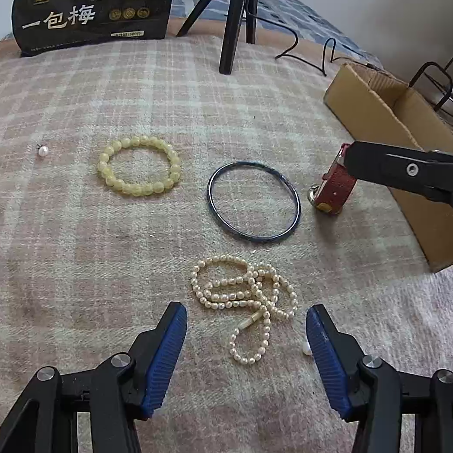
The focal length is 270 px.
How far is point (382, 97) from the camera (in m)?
0.33
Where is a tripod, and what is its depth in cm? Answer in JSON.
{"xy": [235, 20], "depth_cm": 24.3}
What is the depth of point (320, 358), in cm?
9.2
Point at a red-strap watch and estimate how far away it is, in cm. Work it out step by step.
Location: (335, 184)
Edges: (326, 172), (352, 190)
Size in pixels = √((352 - 326)² + (190 - 172)²) = 32 px
Actual size ≈ 2.2 cm
Distance from the camera = focal length · actual size / size in pixels = 270 · 2.2 / 32 = 18.6 cm
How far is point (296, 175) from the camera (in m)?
0.22
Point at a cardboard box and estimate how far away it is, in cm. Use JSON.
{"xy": [373, 106], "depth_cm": 23.0}
